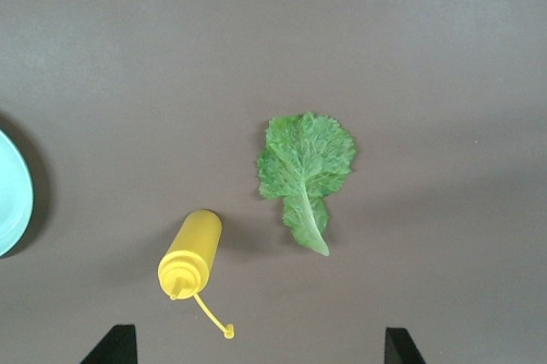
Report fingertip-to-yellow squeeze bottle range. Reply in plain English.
Measured from the fingertips, the yellow squeeze bottle is 23.9 cm away.
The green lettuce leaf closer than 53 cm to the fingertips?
yes
